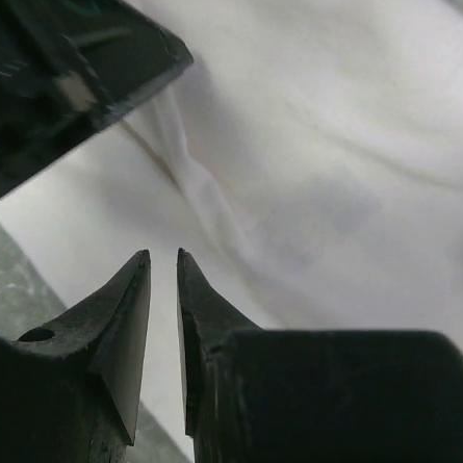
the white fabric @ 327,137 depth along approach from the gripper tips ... 56mm
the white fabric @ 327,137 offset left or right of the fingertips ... right: 70mm
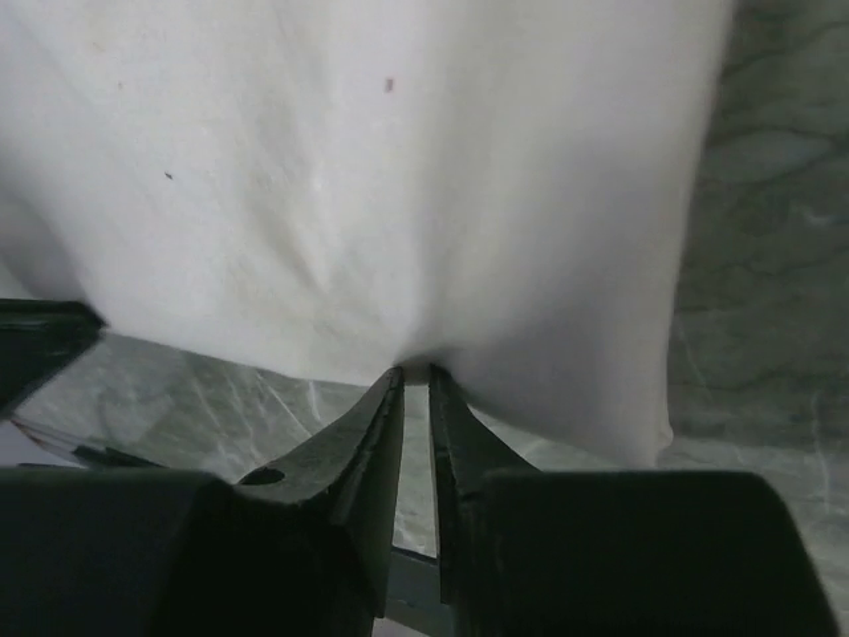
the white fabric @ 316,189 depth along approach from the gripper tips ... 17mm
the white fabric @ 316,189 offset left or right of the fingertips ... left: 22mm
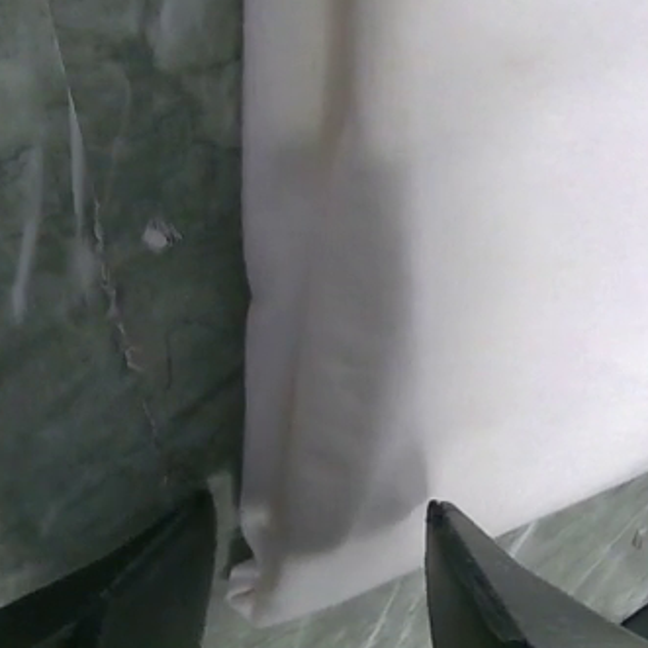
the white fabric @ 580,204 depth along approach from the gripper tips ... 34mm
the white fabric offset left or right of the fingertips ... right: 47mm
